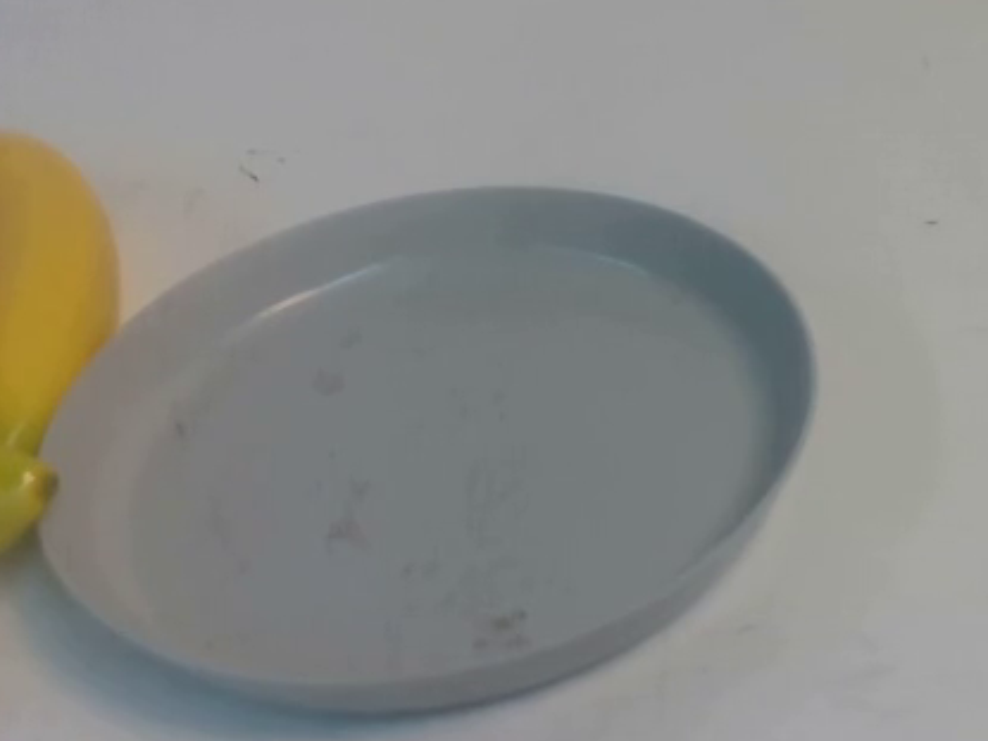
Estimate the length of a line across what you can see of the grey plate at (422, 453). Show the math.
Real size ≈ 18.5 cm
Edge pixels: (46, 519), (813, 384)
Apparent size = √((813 − 46)² + (519 − 384)²) = 779 px
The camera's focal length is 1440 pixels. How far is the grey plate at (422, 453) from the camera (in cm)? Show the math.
Depth = focal length × real size / apparent size = 1440 × 18.5 / 779 = 34.2 cm
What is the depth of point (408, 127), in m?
0.503
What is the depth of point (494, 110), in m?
0.507
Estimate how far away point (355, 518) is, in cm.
34.5
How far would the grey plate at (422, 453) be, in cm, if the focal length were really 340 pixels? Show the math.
Depth = focal length × real size / apparent size = 340 × 18.5 / 779 = 8.1 cm
